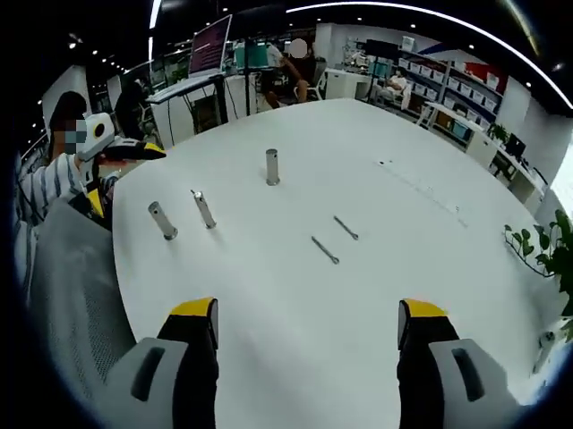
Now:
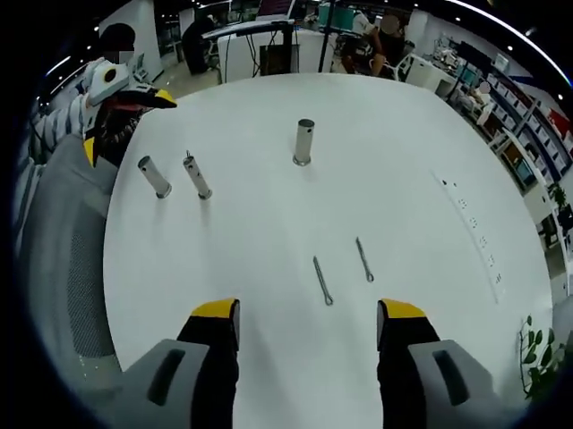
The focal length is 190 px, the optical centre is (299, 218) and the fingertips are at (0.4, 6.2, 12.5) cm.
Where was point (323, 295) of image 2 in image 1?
[329, 258]
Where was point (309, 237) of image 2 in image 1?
[301, 227]
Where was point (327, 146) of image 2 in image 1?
[287, 167]
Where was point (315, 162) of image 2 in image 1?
[284, 180]
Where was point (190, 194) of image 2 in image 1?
[197, 228]
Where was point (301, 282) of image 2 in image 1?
[310, 256]
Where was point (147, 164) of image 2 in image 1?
[157, 208]
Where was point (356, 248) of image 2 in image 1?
[337, 222]
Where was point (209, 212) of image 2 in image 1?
[220, 236]
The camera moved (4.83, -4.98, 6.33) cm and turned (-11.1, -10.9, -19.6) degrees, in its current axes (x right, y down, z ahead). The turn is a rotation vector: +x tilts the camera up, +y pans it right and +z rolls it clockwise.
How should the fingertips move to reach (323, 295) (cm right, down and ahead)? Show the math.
Same point in image 1: (329, 258)
Lens distortion: small
Without the rotation = (329, 258) rotated by (11.1, 10.9, 19.6) degrees = (356, 236)
Disparity in y = 236 - 295 = -59 px
Pixels from centre = 236 - 218 = 18 px
Depth = (focal length * move down - pixels from centre * move ahead) / disparity = (190 * (-4.98) - 18 * 6.33) / (-59) = (-946.2 - 113.94) / (-59) = -1060.14 / (-59) = 18.0 cm
Right of the camera ~ 2.4 cm
Down from the camera ~ 7.8 cm
From the fingertips = (right, down, depth) - fingertips = (2.4, 7.8, 18.0) - (0.4, 6.2, 12.5) = (2.0, 1.6, 5.5) cm
Would the fingertips close on that exact spot? no
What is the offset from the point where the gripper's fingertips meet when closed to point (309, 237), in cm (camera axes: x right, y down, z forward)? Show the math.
Same point in image 1: (301, 227)
Lens distortion: small
Without the rotation = (301, 227) rotated by (11.1, 10.9, 19.6) degrees = (340, 197)
Disparity in y = 197 - 237 = -40 px
Pixels from centre = 197 - 218 = -21 px
Depth = (focal length * move down - pixels from centre * move ahead) / disparity = (190 * (-4.98) - (-21) * 6.33) / (-40) = (-946.2 - (-132.93)) / (-40) = -813.27 / (-40) = 20.3 cm
Right of the camera = (x - centre x) * depth / focal length = (309 - 299) * 20.3 / 190 = 1.1 cm
Down from the camera = (y - centre y) * depth / focal length = (237 - 218) * 20.3 / 190 = 2.0 cm
From the fingertips = (right, down, depth) - fingertips = (1.1, 2.0, 20.3) - (0.4, 6.2, 12.5) = (0.7, -4.2, 7.8) cm
Would the fingertips close on that exact spot? no
